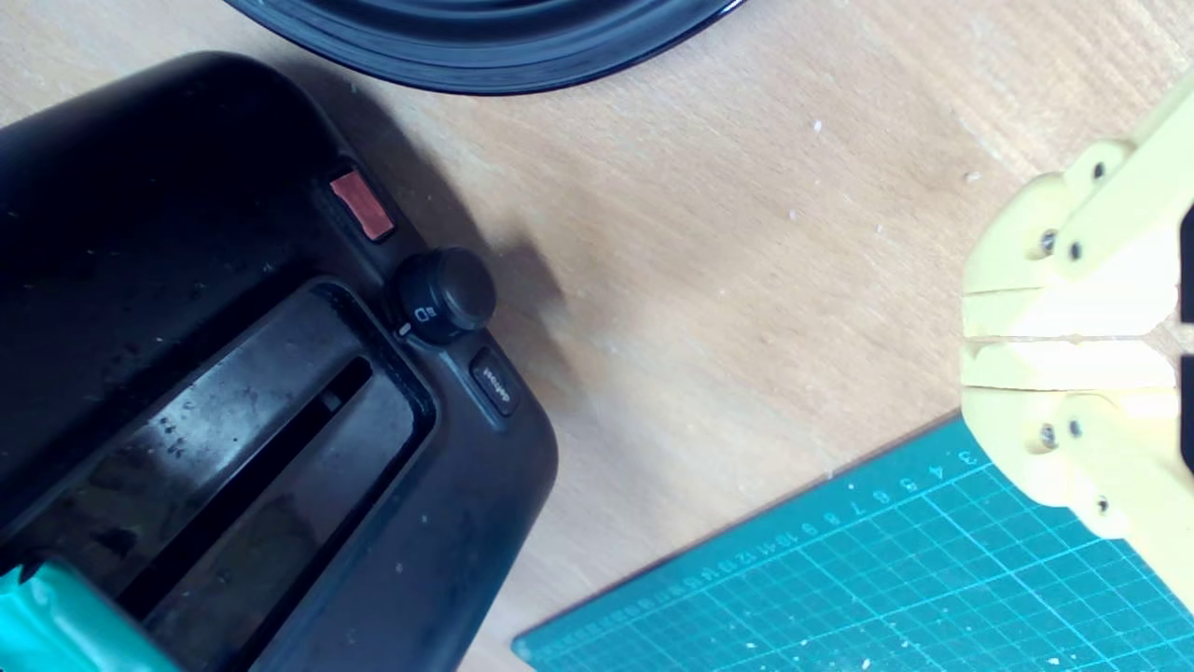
1. need width of the round black knob near column 445, row 281
No need to be exact. Use a full sentence.
A grasp on the round black knob near column 445, row 281 requires a jaw opening of about 4 cm.
2. How far away from the viewer does the round black knob near column 445, row 281 sit? No need to be exact. Use a full sentence.
The round black knob near column 445, row 281 appears at a camera distance of 26 cm.
